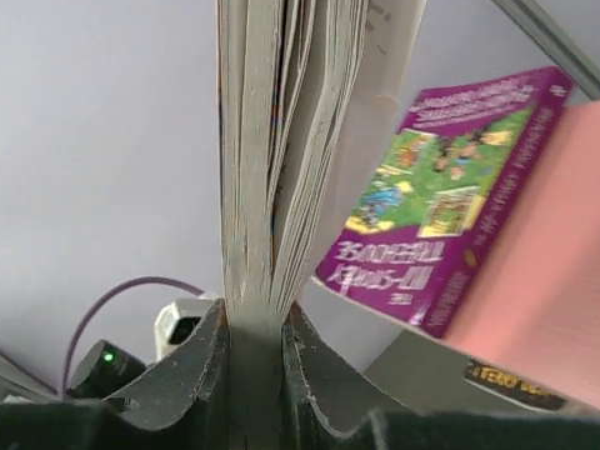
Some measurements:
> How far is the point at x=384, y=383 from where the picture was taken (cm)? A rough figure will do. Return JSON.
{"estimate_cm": 89}
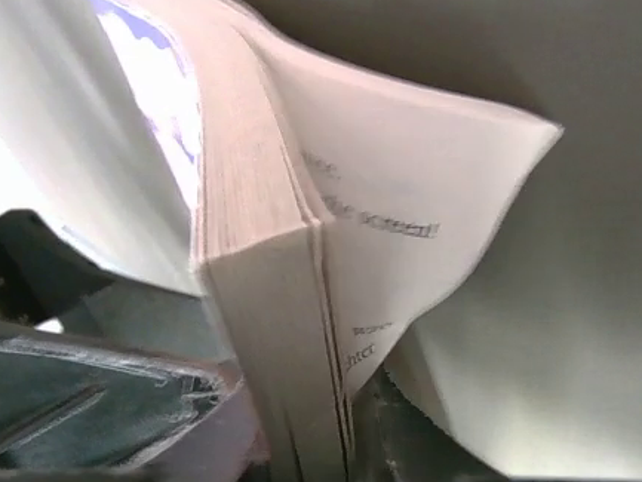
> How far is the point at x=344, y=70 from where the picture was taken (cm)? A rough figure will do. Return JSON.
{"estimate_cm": 10}
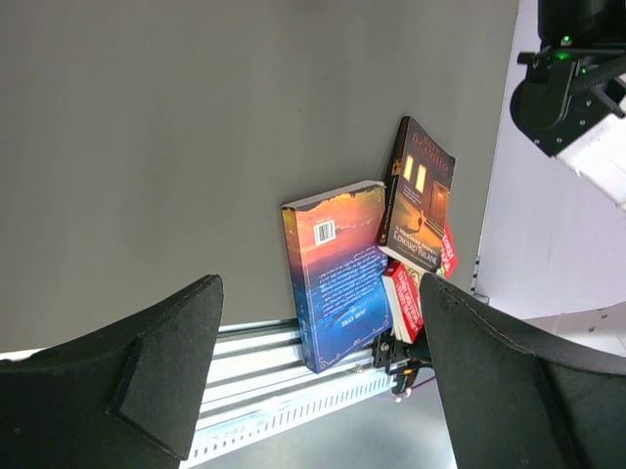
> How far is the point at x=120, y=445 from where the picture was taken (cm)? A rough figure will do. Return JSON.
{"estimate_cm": 8}
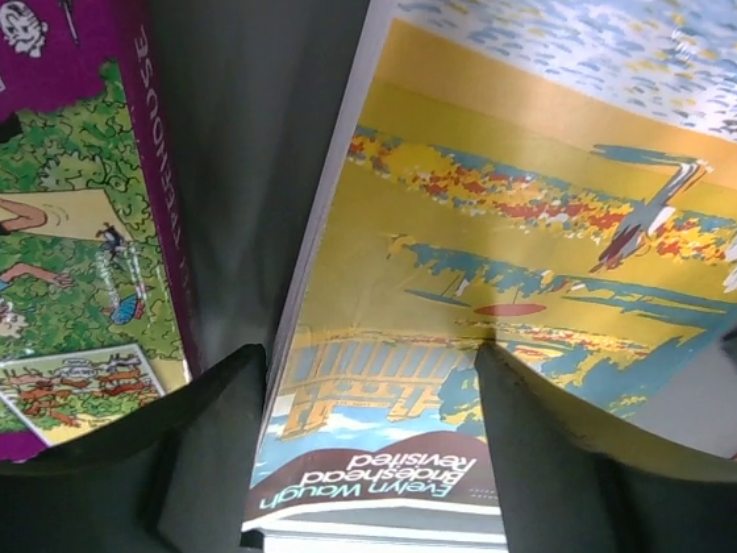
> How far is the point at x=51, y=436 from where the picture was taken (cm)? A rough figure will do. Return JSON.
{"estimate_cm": 13}
